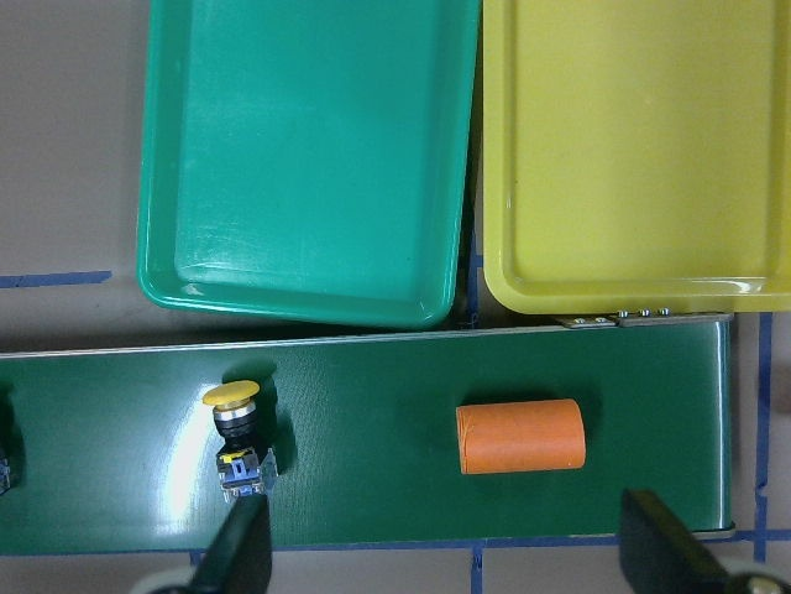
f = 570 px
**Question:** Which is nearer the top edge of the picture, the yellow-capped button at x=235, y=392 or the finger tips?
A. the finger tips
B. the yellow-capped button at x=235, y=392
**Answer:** B. the yellow-capped button at x=235, y=392

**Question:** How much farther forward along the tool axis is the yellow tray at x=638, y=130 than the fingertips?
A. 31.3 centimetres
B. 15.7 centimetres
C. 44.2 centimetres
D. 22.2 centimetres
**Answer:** A. 31.3 centimetres

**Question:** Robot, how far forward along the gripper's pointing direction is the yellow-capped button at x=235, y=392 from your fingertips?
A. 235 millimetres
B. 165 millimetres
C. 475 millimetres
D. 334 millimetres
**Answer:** A. 235 millimetres

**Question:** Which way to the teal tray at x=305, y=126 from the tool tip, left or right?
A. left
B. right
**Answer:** A. left

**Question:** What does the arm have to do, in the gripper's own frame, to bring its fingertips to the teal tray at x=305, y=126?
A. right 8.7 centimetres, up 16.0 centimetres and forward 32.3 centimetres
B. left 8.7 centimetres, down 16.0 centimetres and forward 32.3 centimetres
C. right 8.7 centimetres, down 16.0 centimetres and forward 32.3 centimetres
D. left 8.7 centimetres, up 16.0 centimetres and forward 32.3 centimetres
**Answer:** D. left 8.7 centimetres, up 16.0 centimetres and forward 32.3 centimetres

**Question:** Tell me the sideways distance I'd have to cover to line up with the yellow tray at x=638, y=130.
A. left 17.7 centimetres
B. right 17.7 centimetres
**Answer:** B. right 17.7 centimetres

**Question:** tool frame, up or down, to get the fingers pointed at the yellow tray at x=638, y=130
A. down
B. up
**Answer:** B. up

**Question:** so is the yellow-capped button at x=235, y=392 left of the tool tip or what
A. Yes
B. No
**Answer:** A. Yes

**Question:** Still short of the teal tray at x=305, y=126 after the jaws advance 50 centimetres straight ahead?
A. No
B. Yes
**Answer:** A. No

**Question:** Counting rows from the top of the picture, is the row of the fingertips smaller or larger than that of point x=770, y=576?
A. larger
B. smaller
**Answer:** B. smaller

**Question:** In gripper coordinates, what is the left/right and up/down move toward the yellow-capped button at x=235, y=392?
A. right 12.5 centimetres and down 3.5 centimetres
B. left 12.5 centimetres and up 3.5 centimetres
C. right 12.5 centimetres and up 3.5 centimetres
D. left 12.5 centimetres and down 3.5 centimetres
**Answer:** D. left 12.5 centimetres and down 3.5 centimetres

